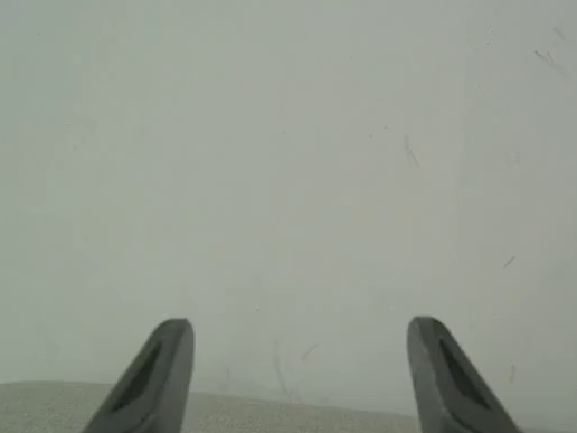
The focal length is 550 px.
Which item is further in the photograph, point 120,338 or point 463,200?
point 120,338

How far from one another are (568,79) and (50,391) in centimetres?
56.4

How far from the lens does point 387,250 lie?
574 mm

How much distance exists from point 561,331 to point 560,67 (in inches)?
10.67

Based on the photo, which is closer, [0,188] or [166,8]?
[166,8]

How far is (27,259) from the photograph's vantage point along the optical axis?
0.635 m

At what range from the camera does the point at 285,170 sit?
1.871ft

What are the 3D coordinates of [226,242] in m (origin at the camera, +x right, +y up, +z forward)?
(-0.067, -0.029, 0.597)

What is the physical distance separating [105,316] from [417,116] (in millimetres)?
408

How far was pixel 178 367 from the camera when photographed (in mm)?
94

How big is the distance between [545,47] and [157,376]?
20.63 inches

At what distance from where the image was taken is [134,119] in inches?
22.86

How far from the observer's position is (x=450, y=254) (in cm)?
56.6

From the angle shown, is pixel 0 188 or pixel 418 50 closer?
pixel 418 50

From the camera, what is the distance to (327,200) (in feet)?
1.875

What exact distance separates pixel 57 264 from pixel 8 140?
0.467 ft

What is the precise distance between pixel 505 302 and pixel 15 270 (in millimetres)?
546

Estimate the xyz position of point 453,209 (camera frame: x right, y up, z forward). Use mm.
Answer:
(166, 6, 555)

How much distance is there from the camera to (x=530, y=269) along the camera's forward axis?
557 millimetres

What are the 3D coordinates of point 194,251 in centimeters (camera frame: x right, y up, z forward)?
(-10.3, -3.9, 60.5)

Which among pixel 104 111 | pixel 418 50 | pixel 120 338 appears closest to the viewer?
pixel 418 50

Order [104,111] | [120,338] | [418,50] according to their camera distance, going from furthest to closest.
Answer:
1. [120,338]
2. [104,111]
3. [418,50]

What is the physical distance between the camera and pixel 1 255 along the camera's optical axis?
2.097 feet
